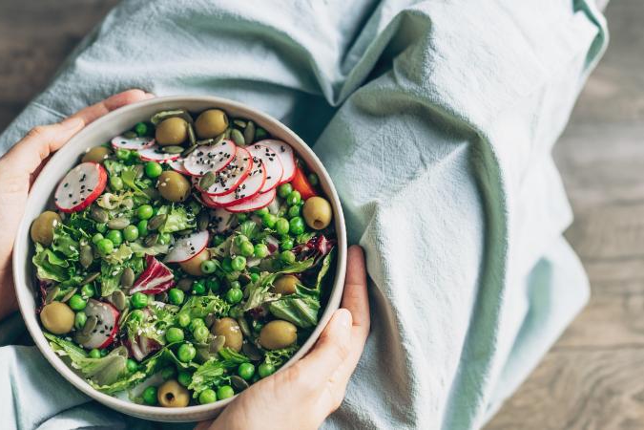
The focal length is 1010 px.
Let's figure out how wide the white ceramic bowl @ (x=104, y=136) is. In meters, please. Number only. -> 0.197
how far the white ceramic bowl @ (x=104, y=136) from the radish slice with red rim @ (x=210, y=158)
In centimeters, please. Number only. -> 6.9
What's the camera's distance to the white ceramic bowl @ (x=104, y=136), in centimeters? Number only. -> 62.6
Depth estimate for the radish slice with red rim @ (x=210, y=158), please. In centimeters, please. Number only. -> 61.3
